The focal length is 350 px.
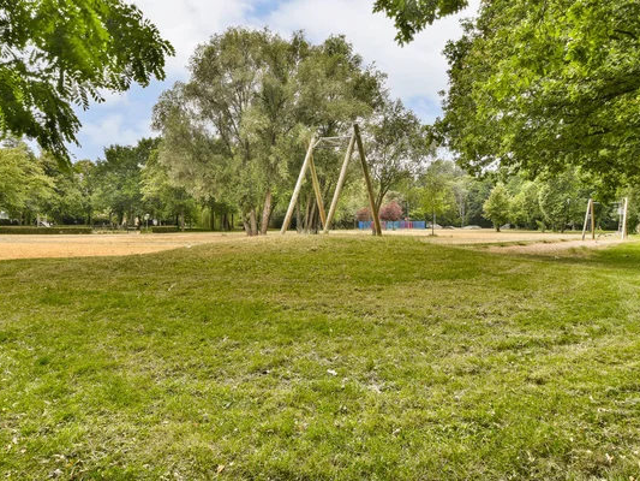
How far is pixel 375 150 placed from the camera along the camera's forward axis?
2318 centimetres

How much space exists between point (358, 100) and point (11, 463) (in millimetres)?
21194

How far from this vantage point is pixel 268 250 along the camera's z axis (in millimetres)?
9552

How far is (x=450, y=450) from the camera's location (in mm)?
2313

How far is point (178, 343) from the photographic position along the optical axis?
4115 millimetres

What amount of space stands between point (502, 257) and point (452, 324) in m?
7.27

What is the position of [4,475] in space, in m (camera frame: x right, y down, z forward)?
(-1.88, 1.39, 2.00)

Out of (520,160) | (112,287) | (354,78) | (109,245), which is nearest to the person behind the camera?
(112,287)

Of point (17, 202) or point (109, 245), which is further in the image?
point (17, 202)

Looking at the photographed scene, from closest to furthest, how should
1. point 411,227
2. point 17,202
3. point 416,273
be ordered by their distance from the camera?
point 416,273
point 17,202
point 411,227

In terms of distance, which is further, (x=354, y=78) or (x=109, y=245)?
(x=354, y=78)

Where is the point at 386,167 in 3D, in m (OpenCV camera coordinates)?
(4.38, -4.88, 23.74)

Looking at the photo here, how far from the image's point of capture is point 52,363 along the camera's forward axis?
3.50 m

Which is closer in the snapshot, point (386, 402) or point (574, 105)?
point (386, 402)

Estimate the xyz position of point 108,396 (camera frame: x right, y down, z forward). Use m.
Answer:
(-1.82, 1.33, 2.93)

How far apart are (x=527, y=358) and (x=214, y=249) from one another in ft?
26.5

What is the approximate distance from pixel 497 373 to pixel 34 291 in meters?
6.98

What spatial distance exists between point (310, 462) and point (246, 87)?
71.7 ft

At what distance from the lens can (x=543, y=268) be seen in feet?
30.6

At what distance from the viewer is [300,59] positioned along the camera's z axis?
859 inches

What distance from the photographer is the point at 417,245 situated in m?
11.5

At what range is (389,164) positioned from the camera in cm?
2362

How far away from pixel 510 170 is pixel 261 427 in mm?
14889
